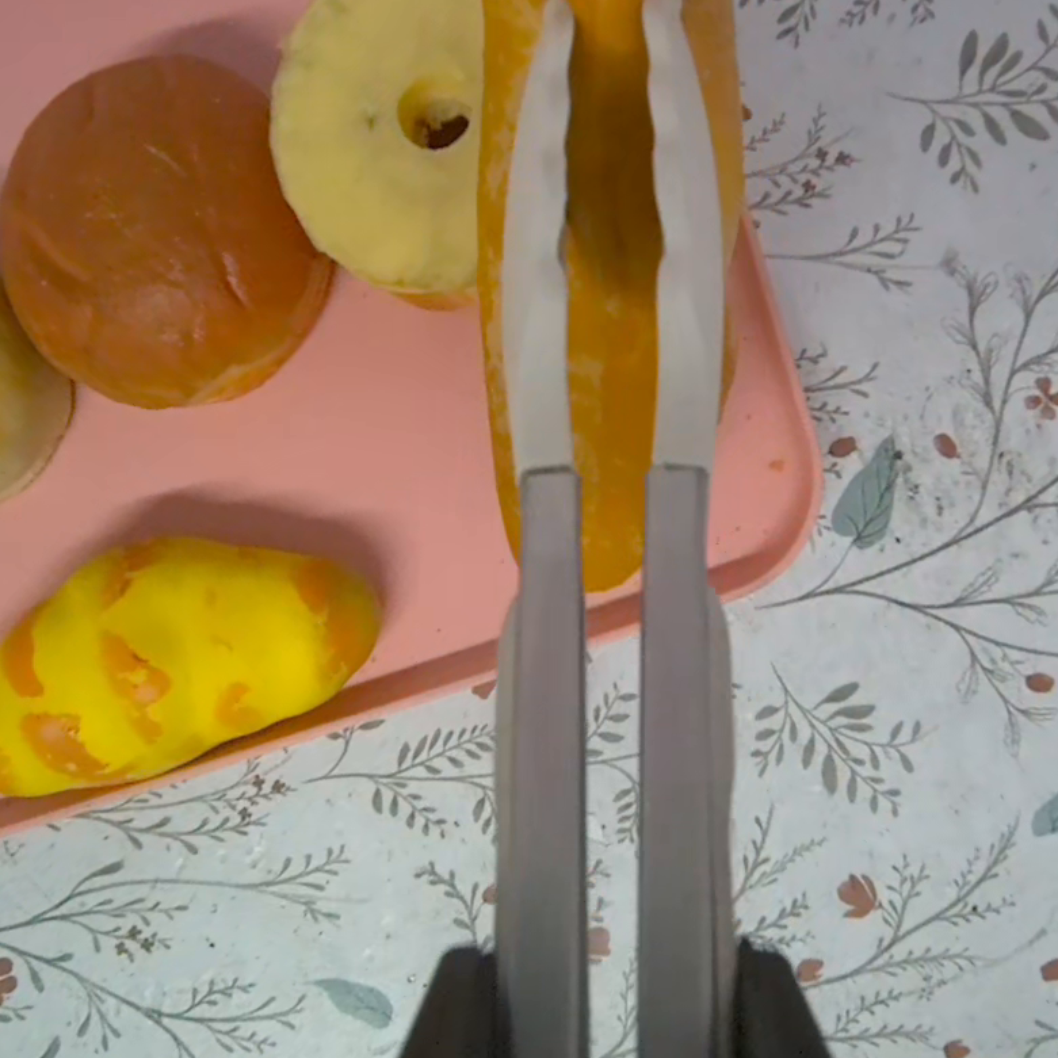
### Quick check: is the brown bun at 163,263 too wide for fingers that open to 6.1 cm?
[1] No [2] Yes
[2] Yes

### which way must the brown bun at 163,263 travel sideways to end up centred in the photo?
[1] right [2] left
[1] right

